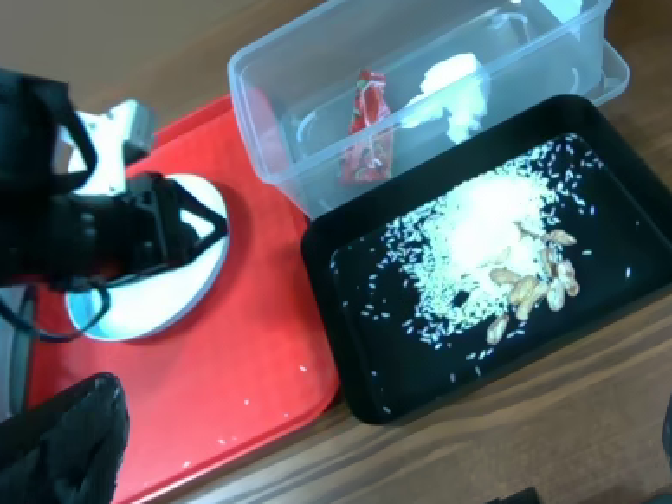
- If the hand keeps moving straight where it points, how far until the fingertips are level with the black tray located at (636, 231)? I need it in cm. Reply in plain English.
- Along the gripper's pointing direction, the black tray located at (636, 231) lies ahead of the fingertips by 30.2 cm.
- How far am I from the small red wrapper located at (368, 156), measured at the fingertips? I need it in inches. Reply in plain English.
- The separation between the fingertips and the small red wrapper located at (368, 156) measures 14.4 in.
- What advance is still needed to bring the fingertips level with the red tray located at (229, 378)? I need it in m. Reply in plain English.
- Along where the gripper points, the separation between its tips and the red tray located at (229, 378) is 0.288 m.
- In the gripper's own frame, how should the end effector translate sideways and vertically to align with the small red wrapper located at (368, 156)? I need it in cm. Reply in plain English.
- Aligning the claw with the small red wrapper located at (368, 156) in the gripper's frame takes 2.4 cm to the left and 8.9 cm down.
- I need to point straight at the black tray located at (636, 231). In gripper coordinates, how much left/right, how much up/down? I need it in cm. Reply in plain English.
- The sideways and vertical offset from the gripper's axis to the black tray located at (636, 231) is 18.0 cm to the right and 12.8 cm down.
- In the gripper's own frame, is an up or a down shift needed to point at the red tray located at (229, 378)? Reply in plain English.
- In the gripper frame, the vertical direction toward the red tray located at (229, 378) is down.
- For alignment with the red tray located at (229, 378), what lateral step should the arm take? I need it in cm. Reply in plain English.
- Compared with the fingertips, the red tray located at (229, 378) sits off to the side by 13.9 cm to the left.
